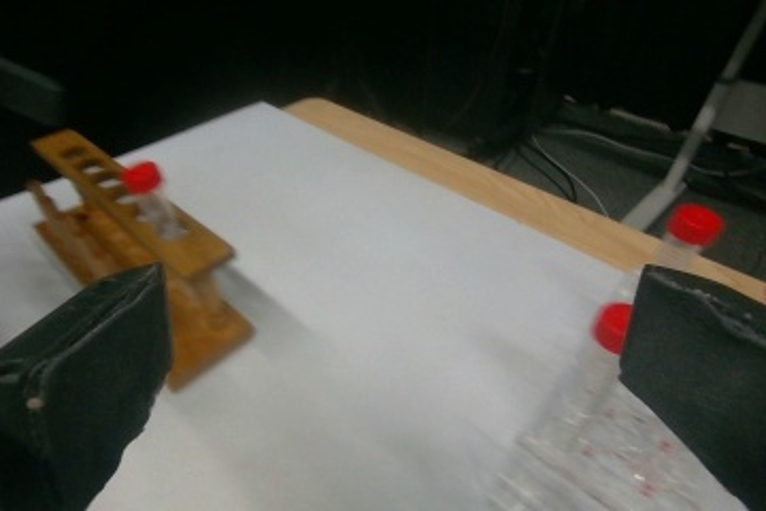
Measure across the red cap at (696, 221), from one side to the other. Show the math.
Real size ≈ 2.1 cm
Opposite edges: (687, 241), (704, 206)
Size in the image = sqrt((704 - 687)^2 + (241 - 206)^2) = 39 px
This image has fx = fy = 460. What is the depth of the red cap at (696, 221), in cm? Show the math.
Distance = focal length * real size / size in the image = 460 * 2.1 / 39 = 24.8 cm
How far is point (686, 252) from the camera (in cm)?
24.2
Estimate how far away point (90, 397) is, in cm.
6.4
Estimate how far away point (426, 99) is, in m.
1.563
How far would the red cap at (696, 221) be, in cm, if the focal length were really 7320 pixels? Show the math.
Distance = focal length * real size / size in the image = 7320 * 2.1 / 39 = 394.2 cm
